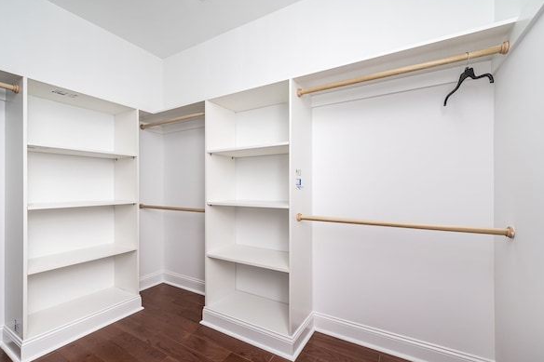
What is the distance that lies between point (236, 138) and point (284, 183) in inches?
27.9

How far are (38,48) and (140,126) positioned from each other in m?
0.97

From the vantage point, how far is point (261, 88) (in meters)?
1.85

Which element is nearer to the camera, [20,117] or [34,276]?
[20,117]

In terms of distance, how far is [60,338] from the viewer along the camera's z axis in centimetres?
171

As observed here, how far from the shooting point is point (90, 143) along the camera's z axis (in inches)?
91.4

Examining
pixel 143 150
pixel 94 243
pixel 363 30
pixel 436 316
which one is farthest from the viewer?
pixel 143 150

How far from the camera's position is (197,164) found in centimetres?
271

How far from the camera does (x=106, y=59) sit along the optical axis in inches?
97.6

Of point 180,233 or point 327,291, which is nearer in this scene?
point 327,291

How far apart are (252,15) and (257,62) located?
43cm

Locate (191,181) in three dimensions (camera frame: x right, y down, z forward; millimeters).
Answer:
(-936, 4, 2755)

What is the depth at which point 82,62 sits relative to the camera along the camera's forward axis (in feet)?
7.49

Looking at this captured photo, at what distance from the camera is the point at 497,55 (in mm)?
1380

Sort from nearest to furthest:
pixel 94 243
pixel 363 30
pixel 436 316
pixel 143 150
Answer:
1. pixel 436 316
2. pixel 363 30
3. pixel 94 243
4. pixel 143 150

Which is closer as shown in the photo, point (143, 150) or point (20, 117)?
point (20, 117)

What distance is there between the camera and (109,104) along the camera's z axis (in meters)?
2.20

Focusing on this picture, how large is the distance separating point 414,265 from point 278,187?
1178 millimetres

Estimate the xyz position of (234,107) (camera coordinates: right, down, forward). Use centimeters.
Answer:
(-36, -69, 229)

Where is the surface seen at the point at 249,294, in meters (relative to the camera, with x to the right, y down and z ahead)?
(-0.23, 1.10, 2.30)

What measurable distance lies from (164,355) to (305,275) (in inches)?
45.6

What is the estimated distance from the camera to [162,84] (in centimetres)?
305

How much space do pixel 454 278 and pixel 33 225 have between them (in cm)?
317
